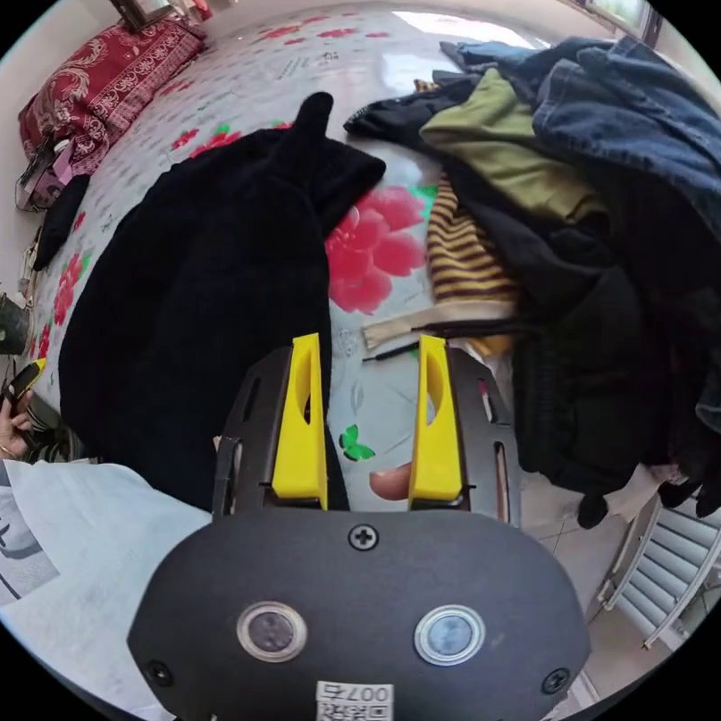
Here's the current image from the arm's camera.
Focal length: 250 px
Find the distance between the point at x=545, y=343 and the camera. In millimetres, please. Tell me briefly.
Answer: Around 186 millimetres.
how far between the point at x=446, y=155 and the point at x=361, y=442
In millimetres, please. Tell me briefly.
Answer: approx 357 millimetres
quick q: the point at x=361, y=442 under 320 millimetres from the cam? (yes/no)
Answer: yes
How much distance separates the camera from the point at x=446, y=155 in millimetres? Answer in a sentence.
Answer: The camera is 241 millimetres from the point at x=446, y=155.
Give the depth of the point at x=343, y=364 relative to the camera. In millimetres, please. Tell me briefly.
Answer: Depth: 259 millimetres.
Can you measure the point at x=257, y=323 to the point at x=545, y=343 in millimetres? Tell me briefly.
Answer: roughly 288 millimetres
